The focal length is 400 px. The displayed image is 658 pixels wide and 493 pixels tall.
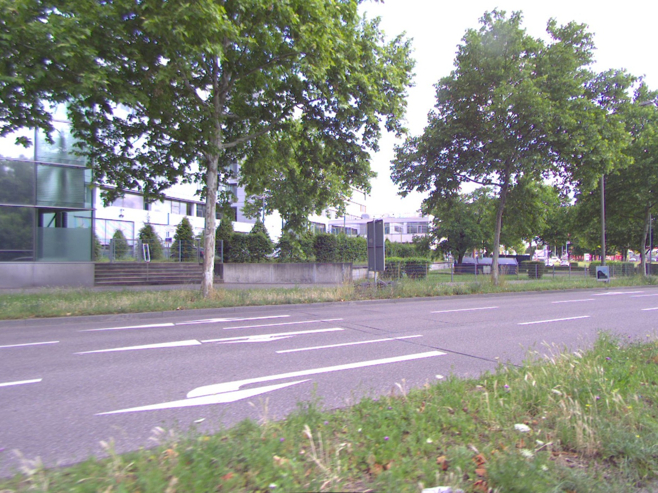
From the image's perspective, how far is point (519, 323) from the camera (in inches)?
352

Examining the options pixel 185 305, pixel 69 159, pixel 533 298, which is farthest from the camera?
pixel 69 159

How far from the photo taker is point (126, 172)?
20.7m

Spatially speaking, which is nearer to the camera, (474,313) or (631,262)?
(474,313)

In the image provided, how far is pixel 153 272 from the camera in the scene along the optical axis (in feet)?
70.8

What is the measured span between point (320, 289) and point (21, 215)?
1422cm

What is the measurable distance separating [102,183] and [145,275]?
485 cm

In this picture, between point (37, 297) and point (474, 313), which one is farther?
point (37, 297)

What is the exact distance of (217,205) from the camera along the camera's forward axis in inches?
2556

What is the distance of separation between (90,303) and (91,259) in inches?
384

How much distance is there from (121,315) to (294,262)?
1474 centimetres

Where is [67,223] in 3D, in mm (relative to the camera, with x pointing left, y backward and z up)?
(12348, -19398, 1047)

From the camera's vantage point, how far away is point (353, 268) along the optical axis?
27.2 m

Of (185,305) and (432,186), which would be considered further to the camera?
(432,186)

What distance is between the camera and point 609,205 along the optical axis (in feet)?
82.2

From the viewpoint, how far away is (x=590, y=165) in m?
19.1

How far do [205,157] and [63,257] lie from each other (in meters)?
9.03

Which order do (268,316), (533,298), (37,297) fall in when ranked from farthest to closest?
(533,298)
(37,297)
(268,316)

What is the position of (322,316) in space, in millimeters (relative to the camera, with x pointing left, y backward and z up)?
(166, -10386, -1737)

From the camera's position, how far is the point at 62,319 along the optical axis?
33.0 ft

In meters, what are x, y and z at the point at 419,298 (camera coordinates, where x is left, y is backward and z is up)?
(-3.52, -15.65, -1.93)

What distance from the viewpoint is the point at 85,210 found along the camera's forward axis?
64.7 feet

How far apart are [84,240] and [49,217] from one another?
1746 millimetres
